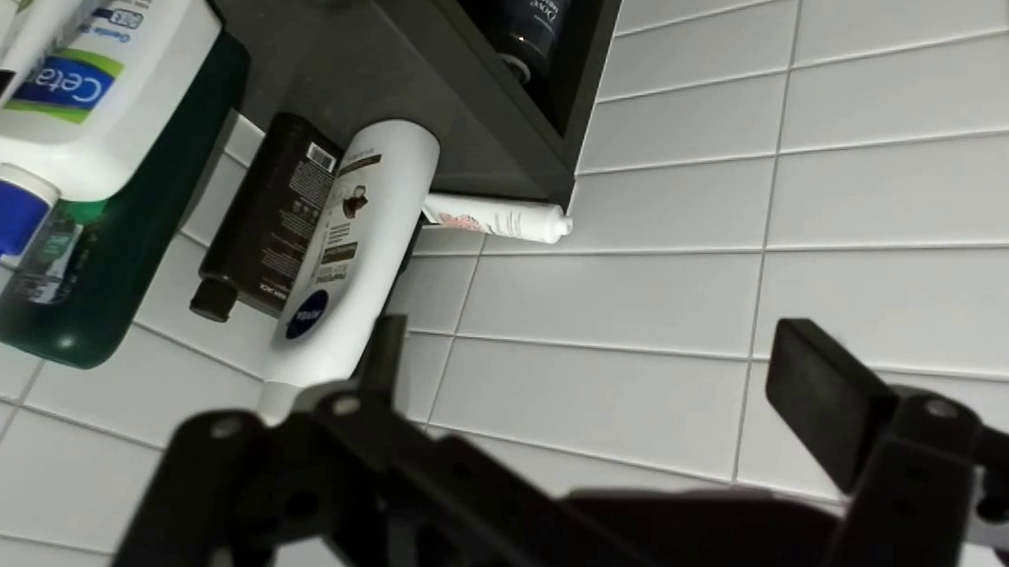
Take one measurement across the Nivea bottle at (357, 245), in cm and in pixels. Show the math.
True size ≈ 19.6 cm
Opposite edges: (299, 394), (407, 121)
Size in the image = √((407 − 299)² + (394 − 121)²) = 294 px
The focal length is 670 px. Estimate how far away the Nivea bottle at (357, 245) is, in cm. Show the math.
Distance = focal length × true size / size in the image = 670 × 19.6 / 294 = 44.7 cm
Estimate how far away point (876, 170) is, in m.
0.436
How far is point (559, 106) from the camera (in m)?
0.566
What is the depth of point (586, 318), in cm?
50.2
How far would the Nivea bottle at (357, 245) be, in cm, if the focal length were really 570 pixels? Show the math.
Distance = focal length × true size / size in the image = 570 × 19.6 / 294 = 38.0 cm
